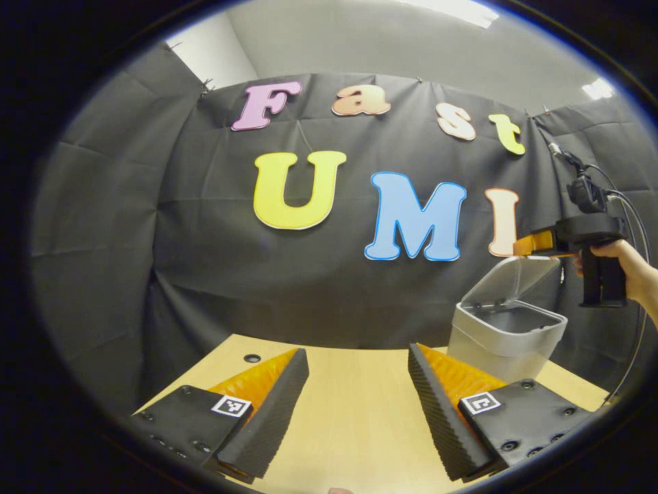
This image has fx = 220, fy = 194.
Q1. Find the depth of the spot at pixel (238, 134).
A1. Maybe 25.4 inches.

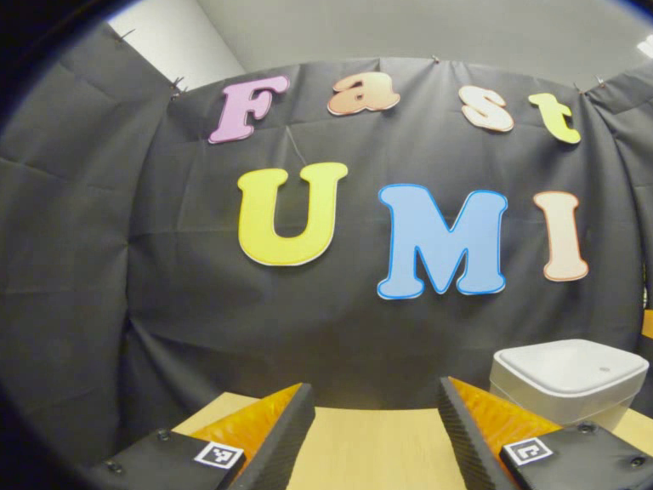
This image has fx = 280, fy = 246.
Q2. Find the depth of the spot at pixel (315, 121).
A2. Maybe 26.2 inches.

